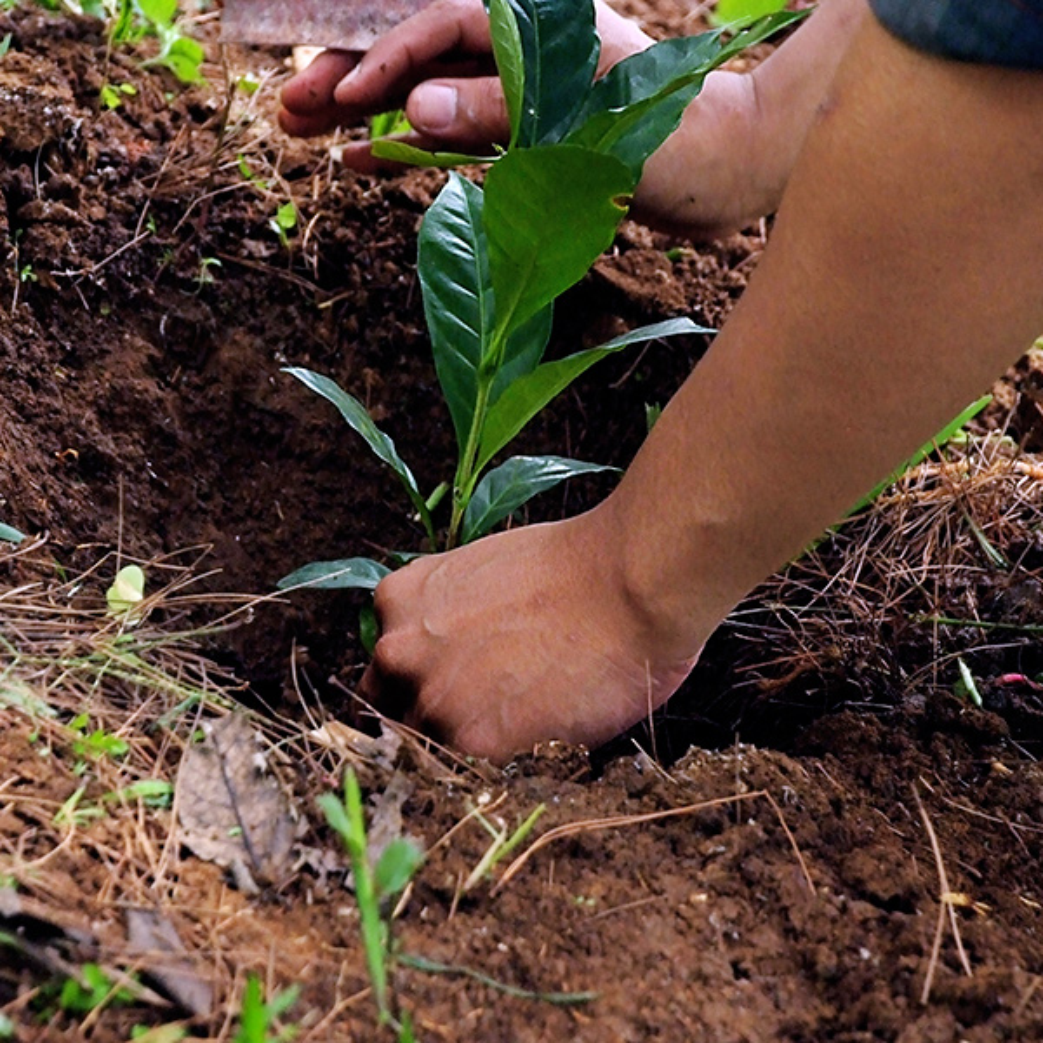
The range offset of the glossy green leaf at (x=456, y=296) beyond the twig at (x=649, y=817) is 154 mm.
The Euclidean distance from the glossy green leaf at (x=456, y=296) to the dried leaf at (x=237, y=805) measures 253 mm.
Of the green sprout at (x=374, y=890) and the dried leaf at (x=237, y=805), the one nearer the lens is the green sprout.
The estimated depth of the plant stem at (x=365, y=897) from the camera is 419 mm.
The camera is separated from the spot at (x=915, y=510) by 763 mm.
